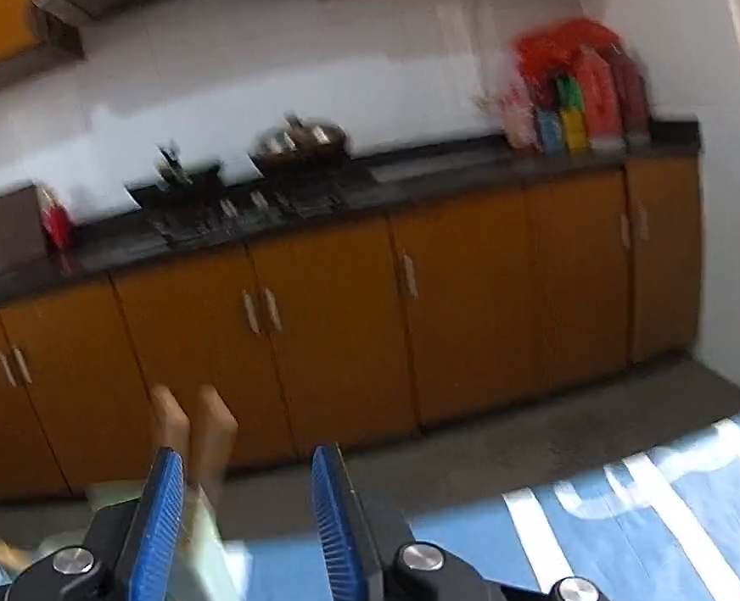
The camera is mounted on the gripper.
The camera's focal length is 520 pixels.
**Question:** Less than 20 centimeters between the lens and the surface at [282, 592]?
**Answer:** No

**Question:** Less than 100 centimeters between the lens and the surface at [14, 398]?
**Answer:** No

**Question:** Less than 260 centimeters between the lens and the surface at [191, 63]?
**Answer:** Yes

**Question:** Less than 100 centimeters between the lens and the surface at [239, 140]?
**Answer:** No

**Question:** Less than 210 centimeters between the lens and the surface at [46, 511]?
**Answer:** Yes

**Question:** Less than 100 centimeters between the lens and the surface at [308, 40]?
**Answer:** No

